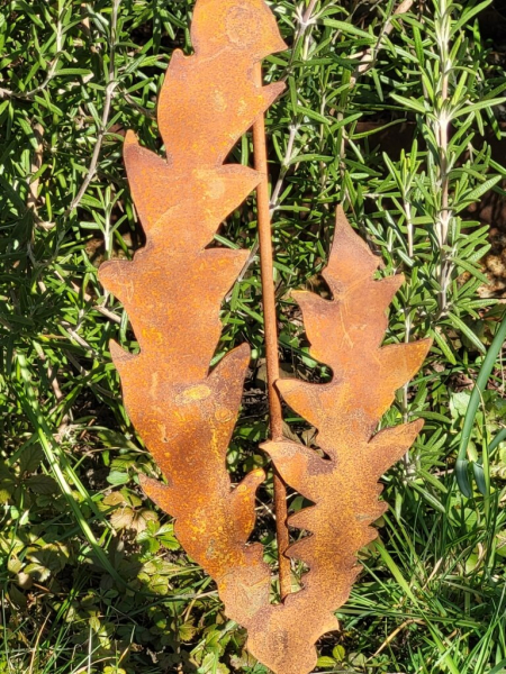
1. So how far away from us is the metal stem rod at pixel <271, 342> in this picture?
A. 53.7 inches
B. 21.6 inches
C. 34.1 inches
C. 34.1 inches
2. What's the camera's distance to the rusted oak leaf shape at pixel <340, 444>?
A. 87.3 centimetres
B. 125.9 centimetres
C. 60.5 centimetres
A. 87.3 centimetres
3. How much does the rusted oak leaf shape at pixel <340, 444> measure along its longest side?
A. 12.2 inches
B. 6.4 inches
A. 12.2 inches
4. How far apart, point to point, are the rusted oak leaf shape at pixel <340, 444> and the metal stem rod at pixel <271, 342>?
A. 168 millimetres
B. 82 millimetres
B. 82 millimetres
